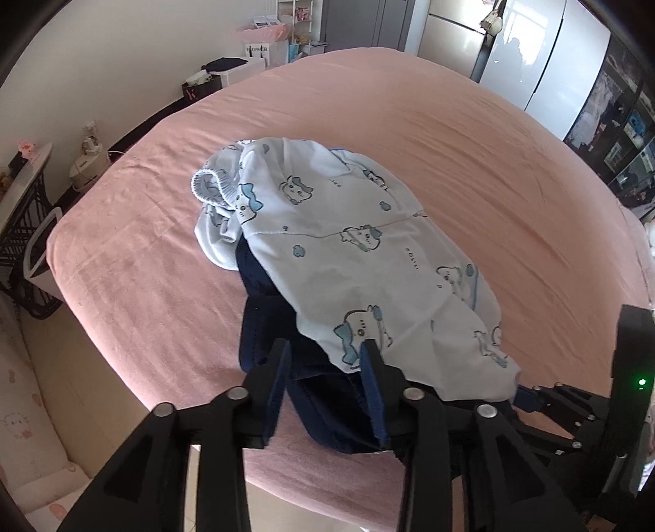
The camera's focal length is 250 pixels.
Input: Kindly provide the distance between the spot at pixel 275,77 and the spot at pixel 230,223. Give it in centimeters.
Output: 49.0 cm
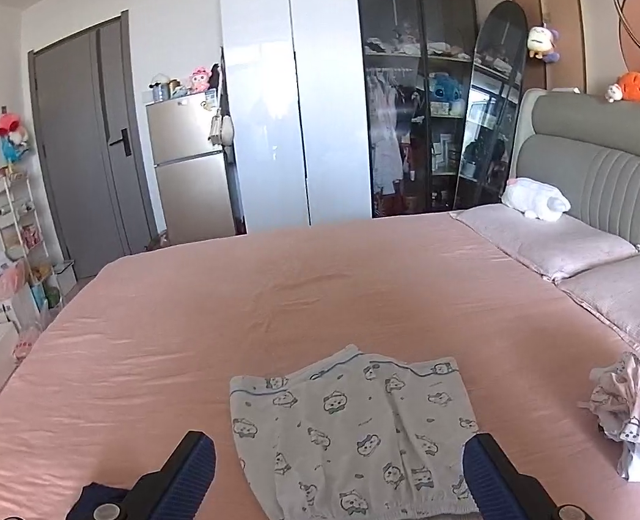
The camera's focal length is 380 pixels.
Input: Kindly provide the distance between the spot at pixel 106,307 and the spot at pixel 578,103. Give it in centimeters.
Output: 182.5 cm
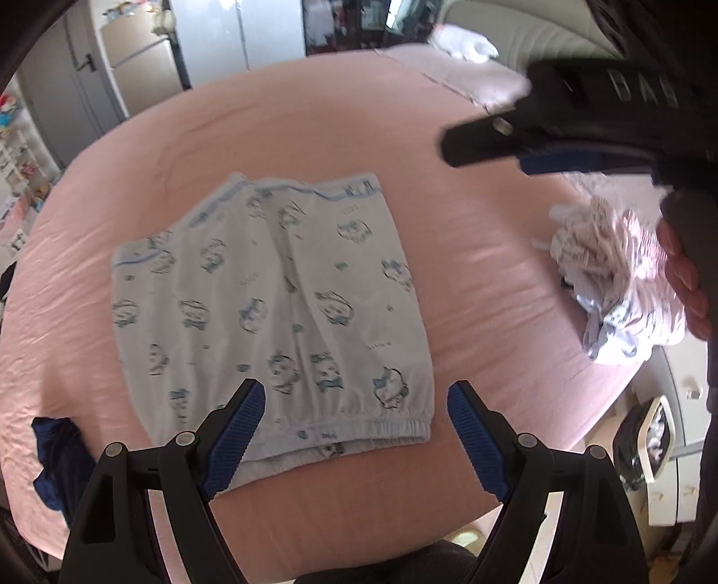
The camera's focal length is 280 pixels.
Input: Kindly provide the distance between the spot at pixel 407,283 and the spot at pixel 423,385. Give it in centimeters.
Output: 10.9 cm
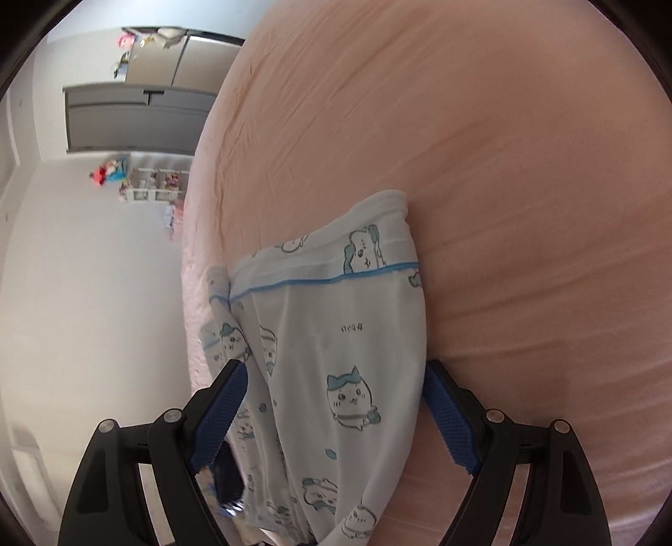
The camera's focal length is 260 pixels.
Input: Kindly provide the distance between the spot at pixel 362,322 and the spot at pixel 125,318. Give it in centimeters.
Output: 226.7 cm
